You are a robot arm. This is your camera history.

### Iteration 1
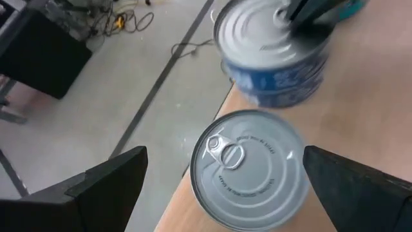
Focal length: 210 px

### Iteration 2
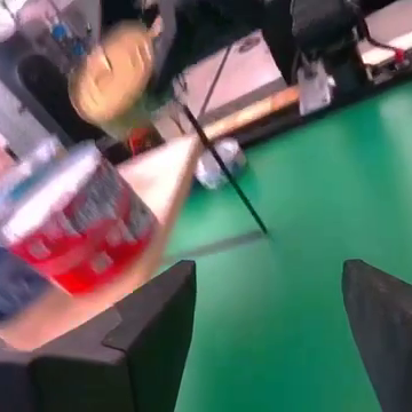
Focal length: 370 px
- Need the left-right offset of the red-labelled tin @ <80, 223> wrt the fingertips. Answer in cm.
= 10.6 to the left
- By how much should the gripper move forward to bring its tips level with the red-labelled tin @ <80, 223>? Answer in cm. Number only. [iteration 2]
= 11.3
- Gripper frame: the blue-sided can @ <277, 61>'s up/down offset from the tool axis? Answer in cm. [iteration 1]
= 4.4 up
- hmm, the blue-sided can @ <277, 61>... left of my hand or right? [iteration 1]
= right
